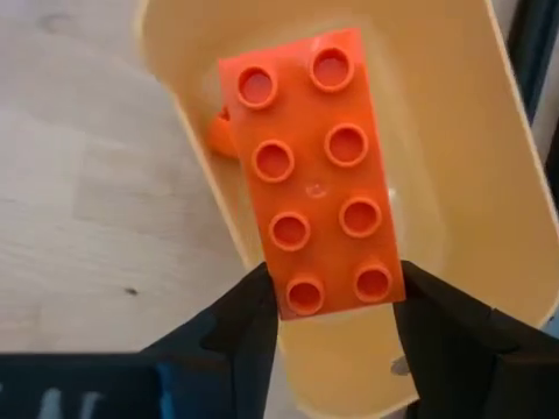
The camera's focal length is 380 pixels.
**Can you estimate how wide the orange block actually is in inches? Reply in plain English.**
Probably around 1.2 inches.

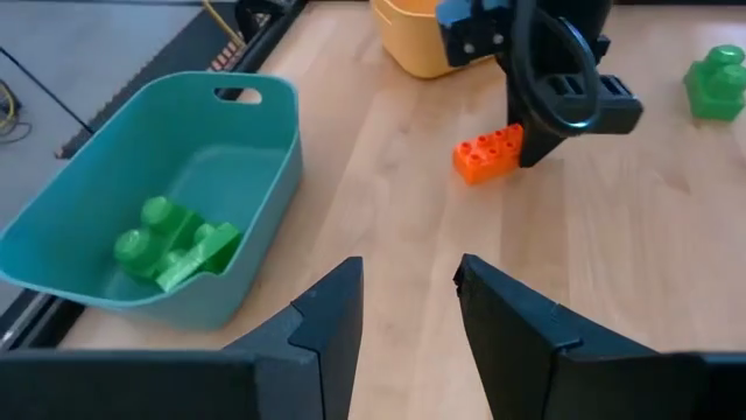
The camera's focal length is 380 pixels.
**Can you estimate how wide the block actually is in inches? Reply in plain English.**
Probably around 1.4 inches.

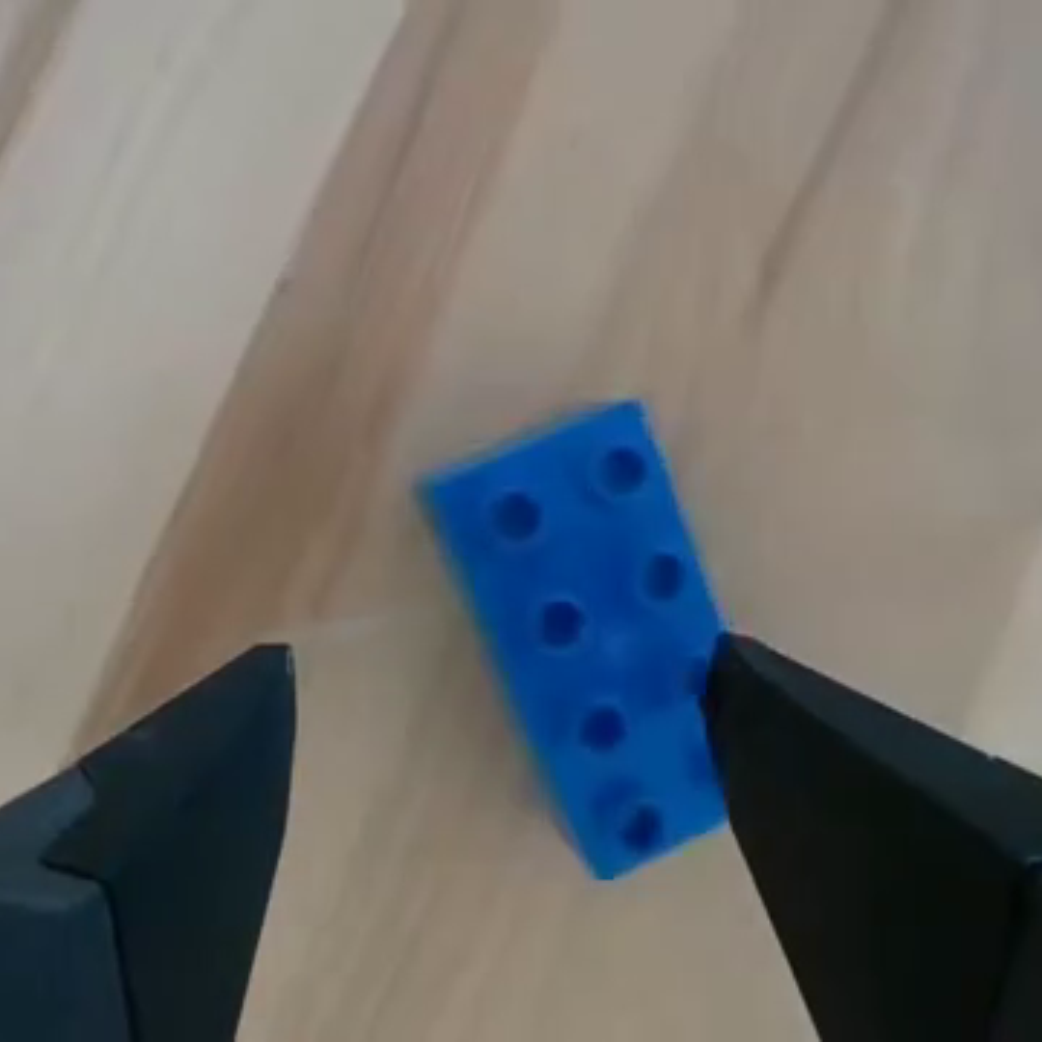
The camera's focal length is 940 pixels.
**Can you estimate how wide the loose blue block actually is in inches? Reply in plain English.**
Probably around 1.3 inches.

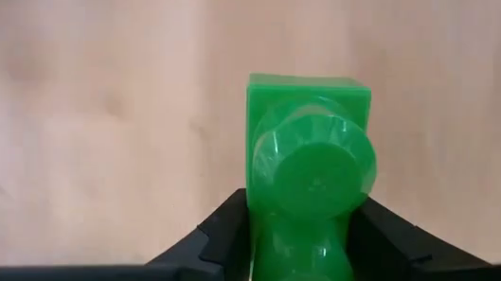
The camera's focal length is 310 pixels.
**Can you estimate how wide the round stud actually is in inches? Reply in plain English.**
Probably around 1.2 inches.

